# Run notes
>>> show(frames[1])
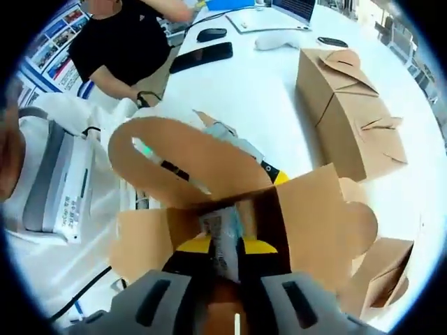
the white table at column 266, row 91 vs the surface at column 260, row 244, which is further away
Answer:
The white table at column 266, row 91.
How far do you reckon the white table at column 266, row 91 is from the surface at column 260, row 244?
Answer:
23.5 cm.
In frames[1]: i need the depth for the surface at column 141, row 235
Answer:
10.7 cm.
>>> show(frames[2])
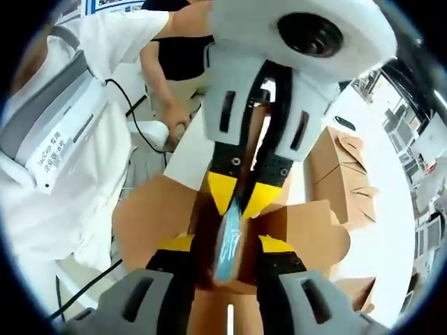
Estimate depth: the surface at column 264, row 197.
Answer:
10.4 cm.
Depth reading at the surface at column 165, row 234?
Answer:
10.3 cm.
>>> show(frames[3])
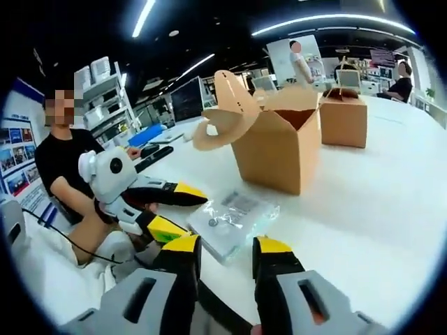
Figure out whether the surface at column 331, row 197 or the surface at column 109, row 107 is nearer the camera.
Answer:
The surface at column 331, row 197.
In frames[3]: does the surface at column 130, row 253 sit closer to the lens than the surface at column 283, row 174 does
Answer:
No.
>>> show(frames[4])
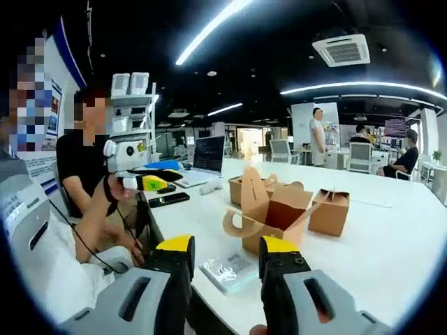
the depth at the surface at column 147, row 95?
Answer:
179.8 cm.
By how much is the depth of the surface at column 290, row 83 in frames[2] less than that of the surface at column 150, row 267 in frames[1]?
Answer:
3.2 cm.
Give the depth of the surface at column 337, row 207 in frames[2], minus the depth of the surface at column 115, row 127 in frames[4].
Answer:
-152.0 cm.
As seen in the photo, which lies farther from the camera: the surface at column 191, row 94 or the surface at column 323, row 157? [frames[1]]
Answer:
The surface at column 191, row 94.
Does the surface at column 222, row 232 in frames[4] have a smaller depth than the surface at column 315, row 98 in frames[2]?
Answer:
No.
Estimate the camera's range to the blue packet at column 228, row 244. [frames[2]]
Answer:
10.4 cm.
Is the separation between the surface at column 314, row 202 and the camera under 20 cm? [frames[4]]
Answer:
No.
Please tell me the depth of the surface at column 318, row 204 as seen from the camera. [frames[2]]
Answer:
12.4 cm.
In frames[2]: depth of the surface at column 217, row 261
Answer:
9.9 cm.
